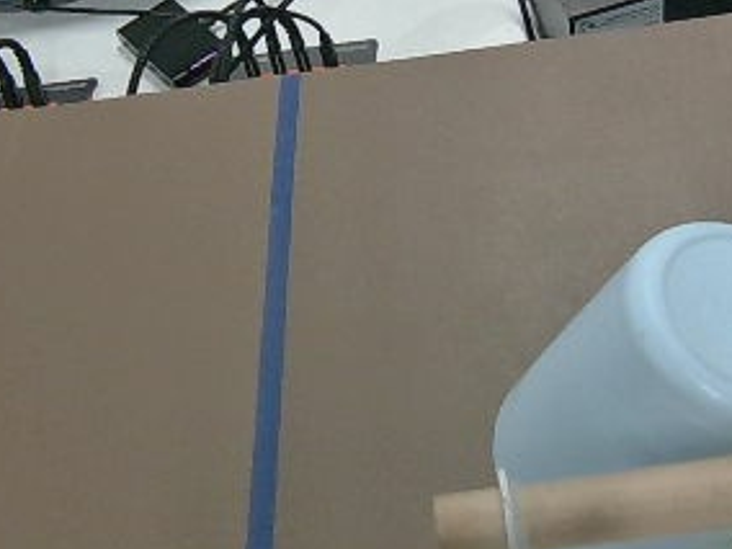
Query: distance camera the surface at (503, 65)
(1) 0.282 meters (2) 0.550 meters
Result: 2
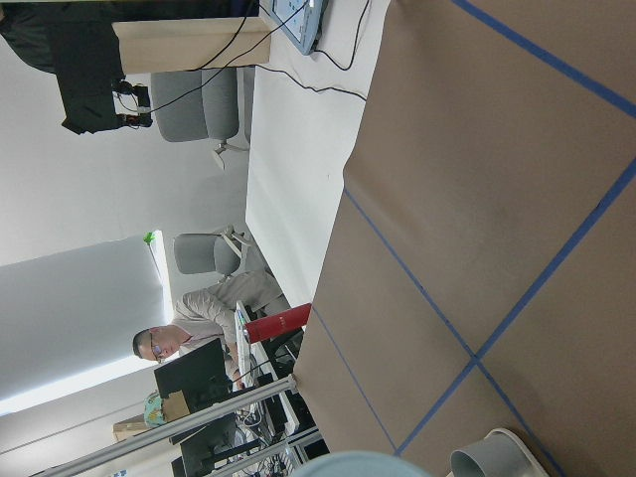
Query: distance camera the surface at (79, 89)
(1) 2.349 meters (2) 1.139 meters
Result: 2
